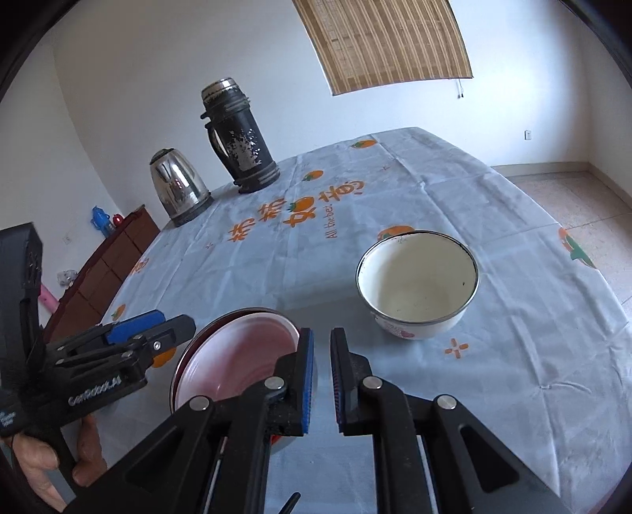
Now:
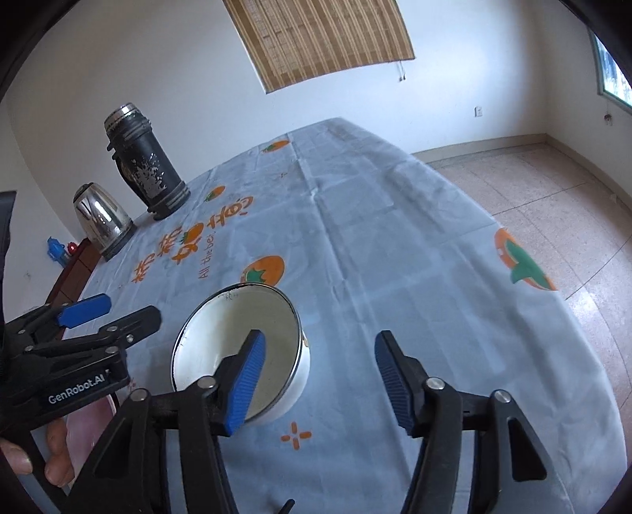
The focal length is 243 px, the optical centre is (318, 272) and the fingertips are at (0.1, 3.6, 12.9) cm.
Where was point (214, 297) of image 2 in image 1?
[387, 240]
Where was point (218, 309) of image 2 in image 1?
[389, 250]
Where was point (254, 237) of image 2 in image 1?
[379, 212]
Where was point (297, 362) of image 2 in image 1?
[476, 287]
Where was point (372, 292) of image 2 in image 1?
[490, 255]
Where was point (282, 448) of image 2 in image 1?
[446, 360]
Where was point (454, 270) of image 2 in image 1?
[537, 248]
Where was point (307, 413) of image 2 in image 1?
[462, 331]
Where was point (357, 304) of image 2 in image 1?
[482, 261]
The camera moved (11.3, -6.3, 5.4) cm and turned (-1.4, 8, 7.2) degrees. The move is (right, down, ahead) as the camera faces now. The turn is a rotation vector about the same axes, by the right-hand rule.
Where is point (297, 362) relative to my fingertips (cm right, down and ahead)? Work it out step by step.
In image 1: (476, 287)
Lens distortion: too large to triangulate
Depth ~ 12.3 cm
Right of the camera ~ -1.1 cm
Down from the camera ~ 4.8 cm
From the fingertips = (right, down, depth) - fingertips = (-1.1, 4.8, 12.3) - (0.1, 3.6, 12.9) = (-1.2, 1.2, -0.6) cm
If I closed now, would that point be between the fingertips? yes
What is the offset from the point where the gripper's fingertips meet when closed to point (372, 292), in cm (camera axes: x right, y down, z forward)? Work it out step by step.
In image 1: (490, 255)
Lens distortion: too large to triangulate
Depth ~ 19.6 cm
Right of the camera = (x - centre x) * depth / focal length = (372 - 318) * 19.6 / 243 = 4.4 cm
Down from the camera = (y - centre y) * depth / focal length = (292 - 272) * 19.6 / 243 = 1.6 cm
From the fingertips = (right, down, depth) - fingertips = (4.4, 1.6, 19.6) - (0.1, 3.6, 12.9) = (4.3, -2.0, 6.7) cm
If I closed now, would that point be between the fingertips? no
